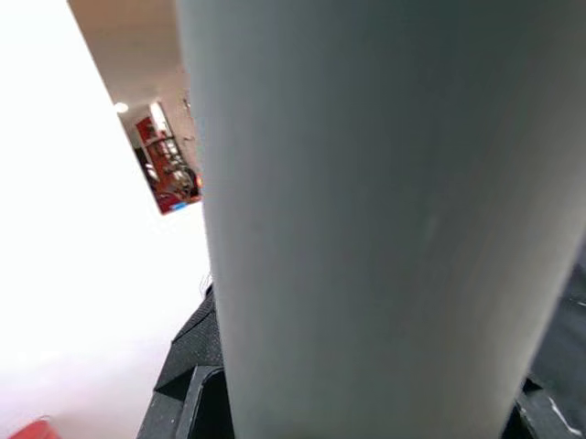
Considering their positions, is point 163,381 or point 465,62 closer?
point 465,62

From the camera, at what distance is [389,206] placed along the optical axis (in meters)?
0.04

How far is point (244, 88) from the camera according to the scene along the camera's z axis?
0.141 ft

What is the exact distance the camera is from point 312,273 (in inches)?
1.85

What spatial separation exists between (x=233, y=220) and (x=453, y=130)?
3.0cm

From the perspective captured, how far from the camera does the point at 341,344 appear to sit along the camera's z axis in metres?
0.05

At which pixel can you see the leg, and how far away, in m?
(366,201), 0.042 m

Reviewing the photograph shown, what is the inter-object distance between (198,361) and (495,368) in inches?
1.94

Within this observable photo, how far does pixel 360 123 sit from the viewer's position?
0.04 m

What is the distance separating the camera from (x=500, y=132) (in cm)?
4.0

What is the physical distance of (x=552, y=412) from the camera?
0.06 meters

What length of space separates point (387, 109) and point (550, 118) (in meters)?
0.02

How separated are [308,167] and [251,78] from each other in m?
0.01

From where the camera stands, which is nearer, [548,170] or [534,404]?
[548,170]

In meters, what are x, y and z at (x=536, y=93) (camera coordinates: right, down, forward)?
(0.027, -0.013, 0.040)

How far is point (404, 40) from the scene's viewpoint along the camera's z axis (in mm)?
38

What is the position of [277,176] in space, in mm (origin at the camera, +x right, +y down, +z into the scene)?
(-1, -4, 44)
